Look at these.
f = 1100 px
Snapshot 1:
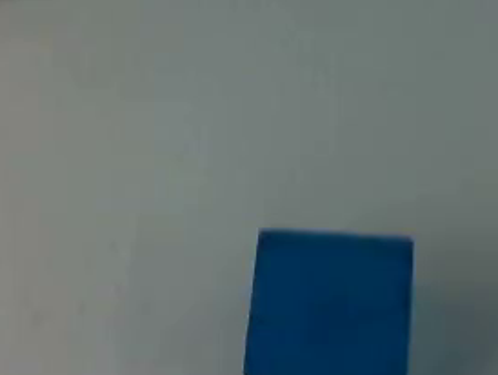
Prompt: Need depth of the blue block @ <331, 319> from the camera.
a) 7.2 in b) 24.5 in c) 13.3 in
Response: c

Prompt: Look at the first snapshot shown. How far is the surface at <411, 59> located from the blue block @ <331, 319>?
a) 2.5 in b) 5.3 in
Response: b

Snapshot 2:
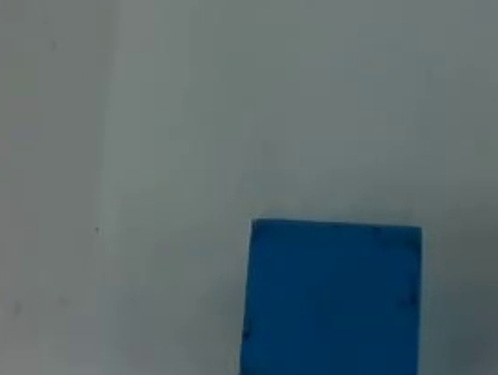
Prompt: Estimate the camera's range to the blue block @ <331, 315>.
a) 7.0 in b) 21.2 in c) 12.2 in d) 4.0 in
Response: c

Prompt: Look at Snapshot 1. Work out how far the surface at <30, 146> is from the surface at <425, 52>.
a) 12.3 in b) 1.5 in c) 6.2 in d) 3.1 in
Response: c

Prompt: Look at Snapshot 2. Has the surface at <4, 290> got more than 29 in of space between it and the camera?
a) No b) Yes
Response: a

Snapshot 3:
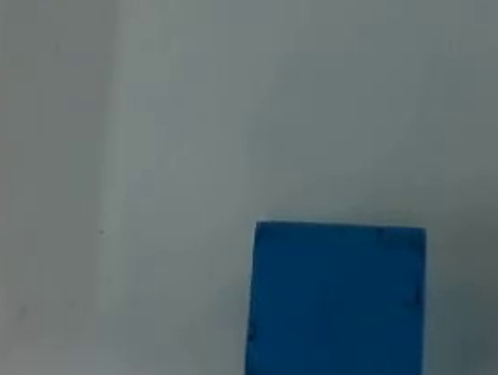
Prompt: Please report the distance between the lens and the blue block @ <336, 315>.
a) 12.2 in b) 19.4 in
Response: a

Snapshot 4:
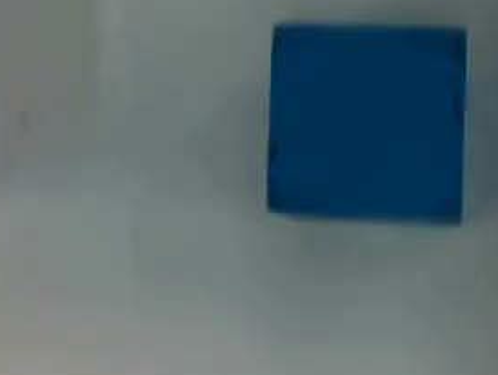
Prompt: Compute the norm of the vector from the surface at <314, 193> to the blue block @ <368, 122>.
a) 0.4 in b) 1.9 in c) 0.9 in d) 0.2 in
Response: c

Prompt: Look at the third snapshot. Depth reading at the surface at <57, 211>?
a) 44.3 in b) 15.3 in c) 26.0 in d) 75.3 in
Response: b

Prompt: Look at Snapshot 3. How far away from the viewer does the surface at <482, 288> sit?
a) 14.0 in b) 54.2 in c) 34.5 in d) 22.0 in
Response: a

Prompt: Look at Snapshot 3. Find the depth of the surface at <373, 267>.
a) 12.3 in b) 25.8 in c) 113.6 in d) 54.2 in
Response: a

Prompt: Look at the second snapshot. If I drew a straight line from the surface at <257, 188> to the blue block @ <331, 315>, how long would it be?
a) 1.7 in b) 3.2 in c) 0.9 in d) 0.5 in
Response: b

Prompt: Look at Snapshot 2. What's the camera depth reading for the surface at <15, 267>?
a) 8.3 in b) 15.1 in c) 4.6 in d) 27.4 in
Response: b

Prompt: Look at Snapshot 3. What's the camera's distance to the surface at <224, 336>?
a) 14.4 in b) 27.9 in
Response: a

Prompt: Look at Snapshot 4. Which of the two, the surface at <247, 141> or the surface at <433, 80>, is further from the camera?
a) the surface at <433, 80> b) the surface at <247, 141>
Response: b

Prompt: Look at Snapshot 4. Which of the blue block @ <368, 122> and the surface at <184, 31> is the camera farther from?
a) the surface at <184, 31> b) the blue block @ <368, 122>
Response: a

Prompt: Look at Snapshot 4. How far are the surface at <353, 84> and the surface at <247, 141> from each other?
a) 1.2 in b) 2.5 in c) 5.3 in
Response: b

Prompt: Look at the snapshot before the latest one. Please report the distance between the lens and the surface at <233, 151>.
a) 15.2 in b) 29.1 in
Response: a

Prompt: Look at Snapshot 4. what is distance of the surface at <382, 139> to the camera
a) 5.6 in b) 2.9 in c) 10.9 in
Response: c

